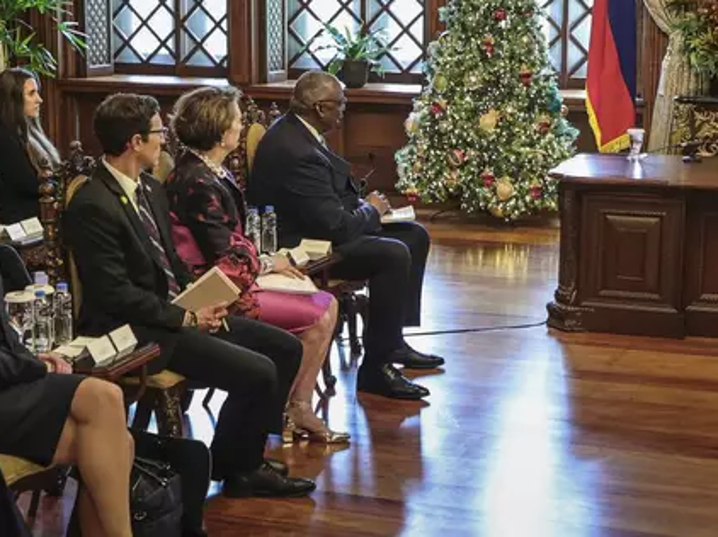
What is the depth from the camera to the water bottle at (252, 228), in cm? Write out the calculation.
Opposite edges: (257, 208), (257, 250)
Actual size parallel to the image plane ≈ 15.5 cm
Size in pixels = 250 - 208 = 42 px
Focal length ≈ 1460 px
Depth = focal length × actual size / size in pixels = 1460 × 15.5 / 42 = 538.8 cm
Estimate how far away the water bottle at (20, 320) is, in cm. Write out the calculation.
Opposite edges: (26, 290), (28, 349)
Actual size parallel to the image plane ≈ 16.1 cm
Size in pixels = √((28 - 26)² + (349 - 290)²) = 59 px
Depth = focal length × actual size / size in pixels = 1460 × 16.1 / 59 = 398.4 cm
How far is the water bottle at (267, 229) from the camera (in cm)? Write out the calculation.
Opposite edges: (268, 205), (268, 253)
Actual size parallel to the image plane ≈ 17.8 cm
Size in pixels = 253 - 205 = 48 px
Depth = focal length × actual size / size in pixels = 1460 × 17.8 / 48 = 541.4 cm
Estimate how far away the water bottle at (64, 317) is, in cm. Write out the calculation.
Opposite edges: (61, 281), (64, 344)
Actual size parallel to the image plane ≈ 17.8 cm
Size in pixels = √((64 - 61)² + (344 - 281)²) = 63 px
Depth = focal length × actual size / size in pixels = 1460 × 17.8 / 63 = 412.5 cm
